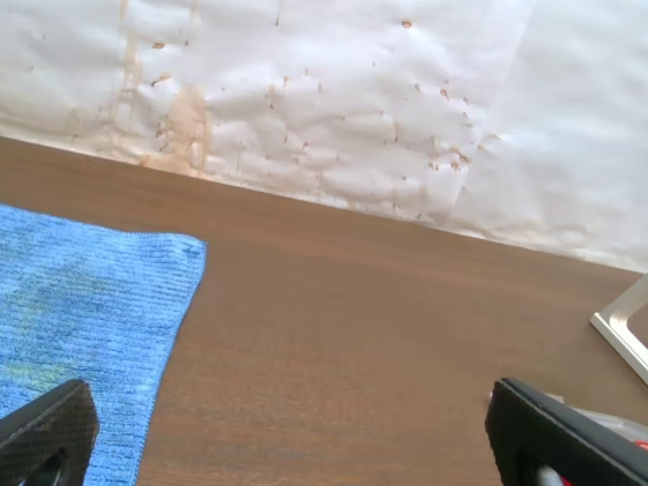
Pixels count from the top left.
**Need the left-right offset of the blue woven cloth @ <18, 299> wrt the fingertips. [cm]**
21.5 cm left, roughly.

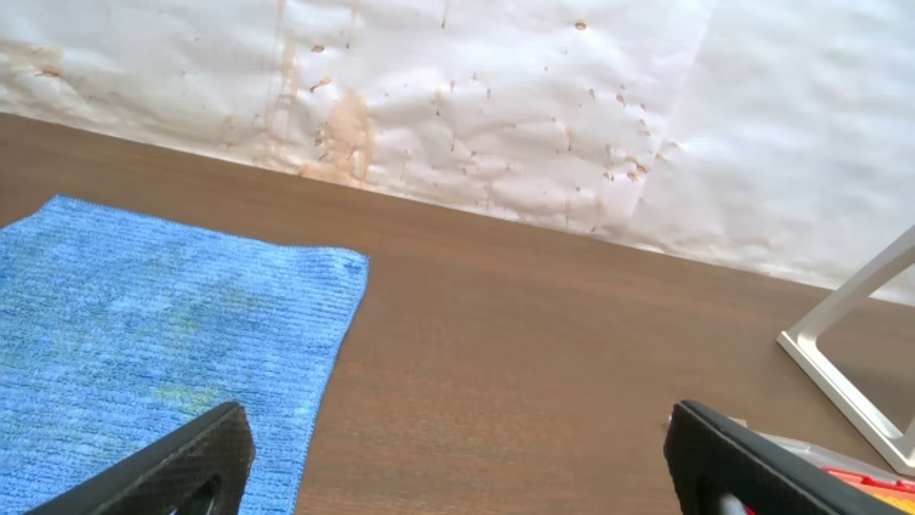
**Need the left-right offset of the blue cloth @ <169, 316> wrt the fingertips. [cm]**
21.6 cm left, roughly.

